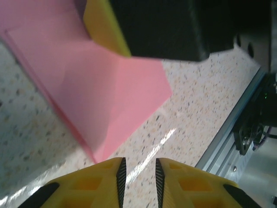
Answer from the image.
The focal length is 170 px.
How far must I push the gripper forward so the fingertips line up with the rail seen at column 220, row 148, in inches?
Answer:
5.1 inches forward.
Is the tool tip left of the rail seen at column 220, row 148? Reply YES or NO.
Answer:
YES
